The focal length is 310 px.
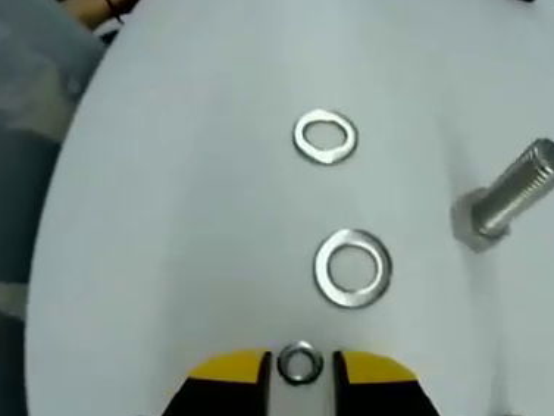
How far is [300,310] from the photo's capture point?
12.9 cm

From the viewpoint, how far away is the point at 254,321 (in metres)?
0.13

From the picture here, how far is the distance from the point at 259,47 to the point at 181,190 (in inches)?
4.77

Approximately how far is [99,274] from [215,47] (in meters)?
0.17

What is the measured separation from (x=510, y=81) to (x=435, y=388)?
0.23 metres

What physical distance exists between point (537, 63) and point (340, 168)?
251mm

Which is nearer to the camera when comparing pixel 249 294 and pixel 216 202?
pixel 249 294

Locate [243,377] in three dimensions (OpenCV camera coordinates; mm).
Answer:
(-10, 49, 82)

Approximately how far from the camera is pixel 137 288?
5.40 inches

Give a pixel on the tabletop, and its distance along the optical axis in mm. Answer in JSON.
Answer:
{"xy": [175, 77], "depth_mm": 197}

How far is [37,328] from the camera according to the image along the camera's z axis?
129 millimetres

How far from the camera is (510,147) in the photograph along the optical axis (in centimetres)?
15.8

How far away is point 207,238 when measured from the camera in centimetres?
14.6

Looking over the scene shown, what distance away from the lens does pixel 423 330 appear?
0.12 metres

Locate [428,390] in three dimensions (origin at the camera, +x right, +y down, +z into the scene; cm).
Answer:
(6.6, 8.0, 10.9)

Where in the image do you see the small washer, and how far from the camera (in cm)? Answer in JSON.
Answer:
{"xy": [297, 365], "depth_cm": 11.9}

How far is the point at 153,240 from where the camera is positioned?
0.483 feet

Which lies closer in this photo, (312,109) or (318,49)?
(312,109)

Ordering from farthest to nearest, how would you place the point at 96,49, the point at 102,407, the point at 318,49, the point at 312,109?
the point at 96,49 > the point at 318,49 > the point at 312,109 > the point at 102,407
